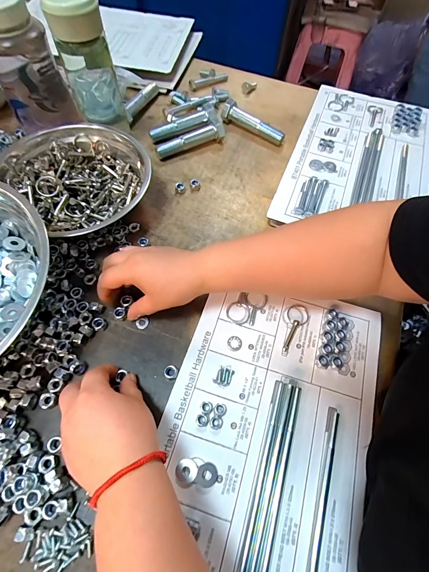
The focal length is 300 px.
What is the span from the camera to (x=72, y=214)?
16.78 inches

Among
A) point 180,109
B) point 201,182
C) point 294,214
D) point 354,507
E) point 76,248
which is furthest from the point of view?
point 180,109

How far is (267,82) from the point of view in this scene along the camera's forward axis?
0.632 metres

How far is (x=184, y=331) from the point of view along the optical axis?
381mm

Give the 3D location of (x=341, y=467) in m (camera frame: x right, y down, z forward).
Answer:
(0.135, 0.193, 0.316)

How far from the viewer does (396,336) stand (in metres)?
0.386

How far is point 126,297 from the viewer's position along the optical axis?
1.280ft

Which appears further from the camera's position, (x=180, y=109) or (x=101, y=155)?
(x=180, y=109)

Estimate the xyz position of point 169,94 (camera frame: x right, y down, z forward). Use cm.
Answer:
(-9.2, -38.7, 60.2)

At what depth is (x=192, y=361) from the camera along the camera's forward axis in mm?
359

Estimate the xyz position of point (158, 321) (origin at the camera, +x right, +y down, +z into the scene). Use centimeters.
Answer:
(-7.2, 4.5, 38.5)

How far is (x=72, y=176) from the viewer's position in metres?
0.440

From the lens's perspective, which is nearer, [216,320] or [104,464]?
[104,464]

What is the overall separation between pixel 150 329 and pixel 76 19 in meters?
0.391

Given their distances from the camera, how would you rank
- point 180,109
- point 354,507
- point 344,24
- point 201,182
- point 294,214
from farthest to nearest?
point 344,24
point 180,109
point 201,182
point 294,214
point 354,507

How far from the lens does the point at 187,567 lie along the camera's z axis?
20.1 centimetres

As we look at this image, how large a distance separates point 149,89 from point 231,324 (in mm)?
505

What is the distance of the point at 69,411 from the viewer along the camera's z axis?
26.6 cm

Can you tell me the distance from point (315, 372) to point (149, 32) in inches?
30.87

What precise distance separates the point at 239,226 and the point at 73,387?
310 millimetres

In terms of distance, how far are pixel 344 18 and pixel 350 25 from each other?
4.7 cm

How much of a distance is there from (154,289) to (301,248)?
16.3 cm

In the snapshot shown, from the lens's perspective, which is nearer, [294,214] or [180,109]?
[294,214]
